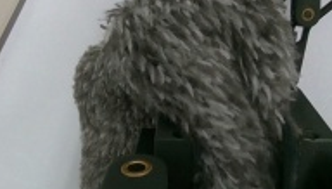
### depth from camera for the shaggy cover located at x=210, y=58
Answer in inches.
about 3.3 inches

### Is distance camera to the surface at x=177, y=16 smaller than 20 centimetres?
yes

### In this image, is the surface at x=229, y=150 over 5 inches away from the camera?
no

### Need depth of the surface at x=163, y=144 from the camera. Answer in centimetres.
about 7.9 centimetres

